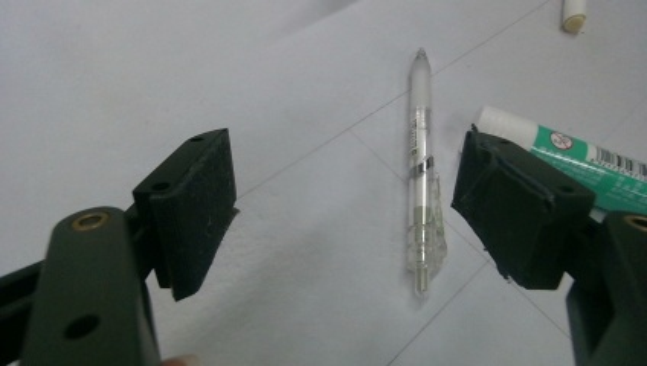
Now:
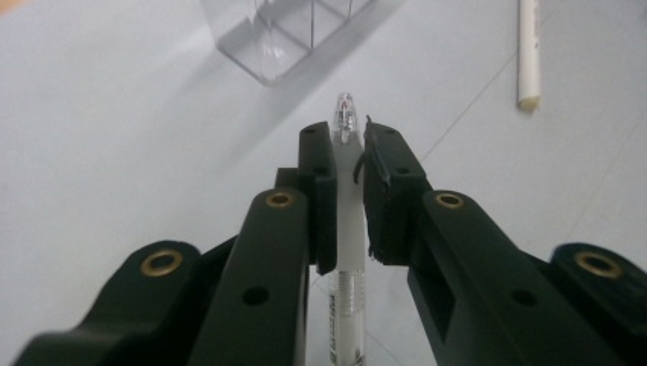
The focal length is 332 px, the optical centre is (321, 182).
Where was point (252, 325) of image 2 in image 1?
on the gripper
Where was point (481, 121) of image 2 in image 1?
[523, 35]
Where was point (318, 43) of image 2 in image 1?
out of view
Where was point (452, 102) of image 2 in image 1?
[495, 19]
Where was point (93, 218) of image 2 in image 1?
[148, 56]
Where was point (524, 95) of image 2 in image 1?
[569, 14]
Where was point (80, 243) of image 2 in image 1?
[132, 71]
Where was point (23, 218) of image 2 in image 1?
[87, 48]
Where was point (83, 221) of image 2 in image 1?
[138, 57]
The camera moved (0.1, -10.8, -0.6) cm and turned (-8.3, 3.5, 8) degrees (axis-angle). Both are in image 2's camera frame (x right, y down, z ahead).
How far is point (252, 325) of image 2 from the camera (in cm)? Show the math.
Match in image 1: it moves with the camera, so can't triangulate
Depth ≈ 4.9 cm
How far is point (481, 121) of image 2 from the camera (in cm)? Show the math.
Match in image 1: (523, 35)
Lens distortion: small
Without the rotation = (523, 35) rotated by (8.3, -3.5, -8) degrees = (485, -48)
Shift in y = -48 - 121 = -169 px
Pixels from centre = -48 - 182 = -230 px
Depth = (focal length · move down - pixels from centre · move ahead) / shift = (332 · (-10.8) - (-230) · (-0.6)) / (-169) = (-3585.6 - 138) / (-169) = -3723.6 / (-169) = 22.0 cm
